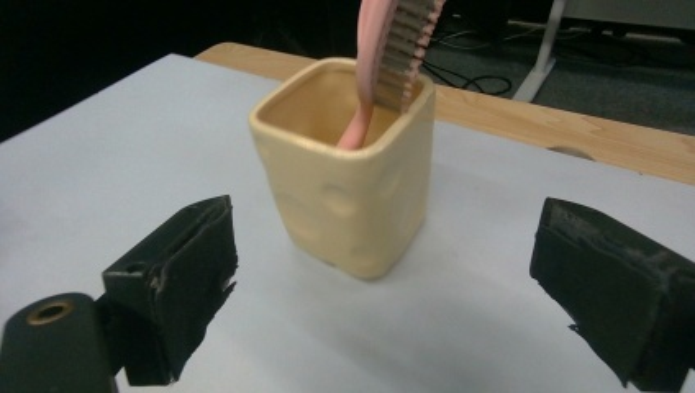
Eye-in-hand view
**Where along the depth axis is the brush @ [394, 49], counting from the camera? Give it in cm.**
15.3 centimetres.

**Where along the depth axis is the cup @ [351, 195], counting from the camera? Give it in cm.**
17.3 centimetres.

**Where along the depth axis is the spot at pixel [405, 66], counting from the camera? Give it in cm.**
15.5 centimetres.

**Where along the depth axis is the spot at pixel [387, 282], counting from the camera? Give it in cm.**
23.5 centimetres.

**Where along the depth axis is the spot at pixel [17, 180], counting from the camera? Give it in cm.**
35.9 centimetres.

